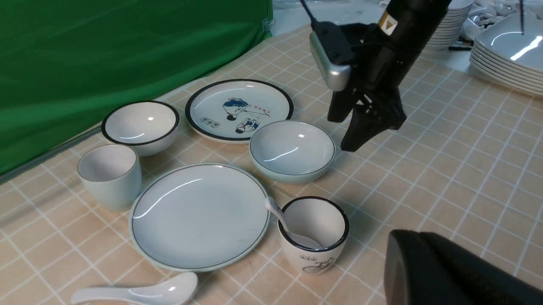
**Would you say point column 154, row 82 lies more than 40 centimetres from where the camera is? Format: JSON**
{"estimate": true}

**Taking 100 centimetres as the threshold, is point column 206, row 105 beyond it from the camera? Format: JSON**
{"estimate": false}

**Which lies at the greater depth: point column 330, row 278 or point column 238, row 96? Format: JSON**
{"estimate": "point column 238, row 96"}

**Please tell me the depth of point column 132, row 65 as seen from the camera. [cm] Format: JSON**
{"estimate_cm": 67.2}

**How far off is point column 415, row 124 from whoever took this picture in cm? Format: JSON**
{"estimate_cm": 68.1}

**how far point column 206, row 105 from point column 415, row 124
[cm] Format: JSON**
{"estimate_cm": 37.7}

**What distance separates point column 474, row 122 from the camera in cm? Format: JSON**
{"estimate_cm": 68.7}

